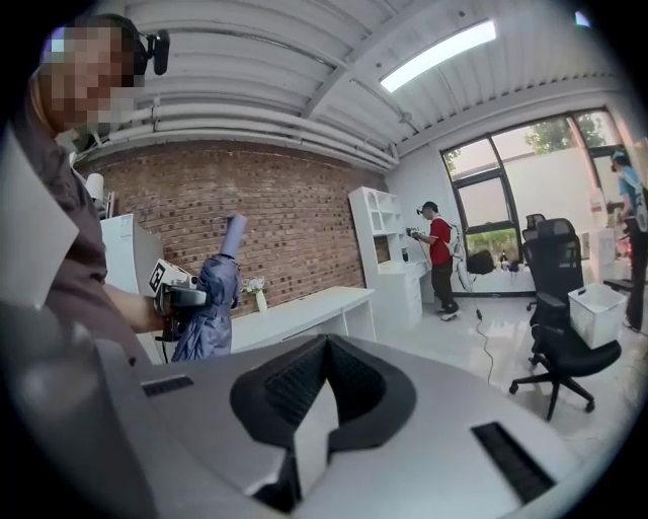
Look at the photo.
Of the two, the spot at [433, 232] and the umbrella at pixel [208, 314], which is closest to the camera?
Pretty sure it's the umbrella at pixel [208, 314].

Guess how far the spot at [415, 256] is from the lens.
2.42 m.

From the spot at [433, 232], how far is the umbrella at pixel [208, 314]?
Looks like 2.18 m.

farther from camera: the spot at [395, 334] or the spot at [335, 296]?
I'd go with the spot at [395, 334].

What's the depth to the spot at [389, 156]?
Looks like 2.18 m.

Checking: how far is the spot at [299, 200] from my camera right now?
About 1.69 m.

